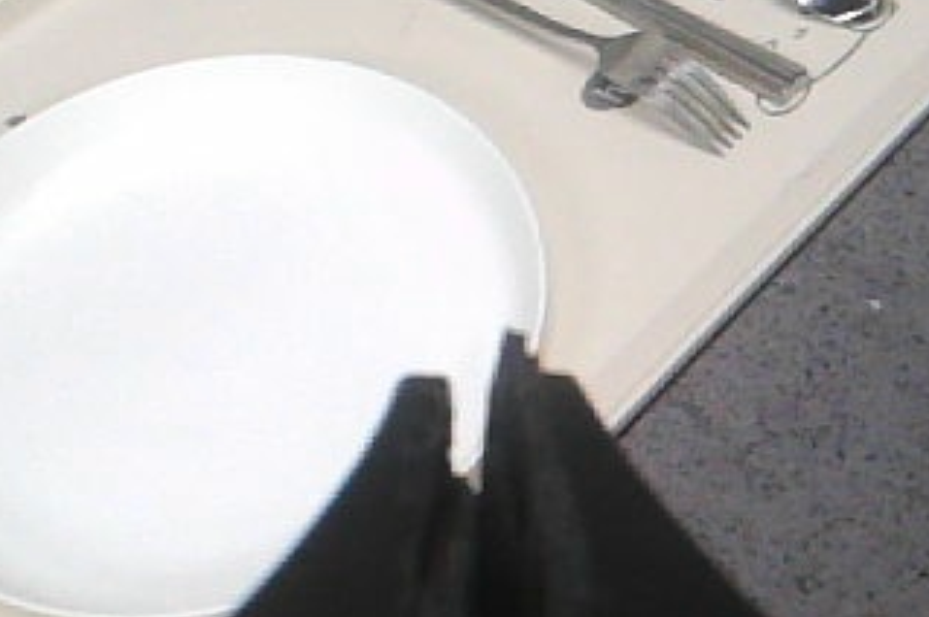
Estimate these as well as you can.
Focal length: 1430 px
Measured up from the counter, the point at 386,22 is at zero centimetres.
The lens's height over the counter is thirty-one centimetres.
